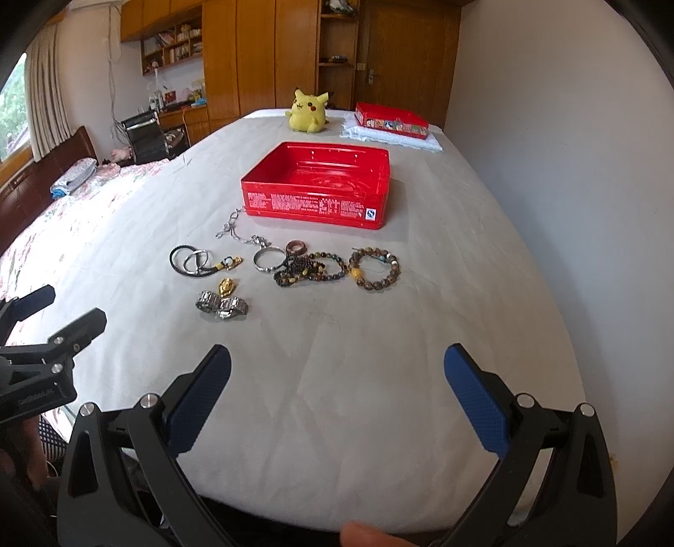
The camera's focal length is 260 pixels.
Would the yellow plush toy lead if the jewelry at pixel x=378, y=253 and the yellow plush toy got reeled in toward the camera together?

no

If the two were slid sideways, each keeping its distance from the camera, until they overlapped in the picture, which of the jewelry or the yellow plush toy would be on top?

the jewelry

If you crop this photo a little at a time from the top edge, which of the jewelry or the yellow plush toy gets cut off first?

the yellow plush toy

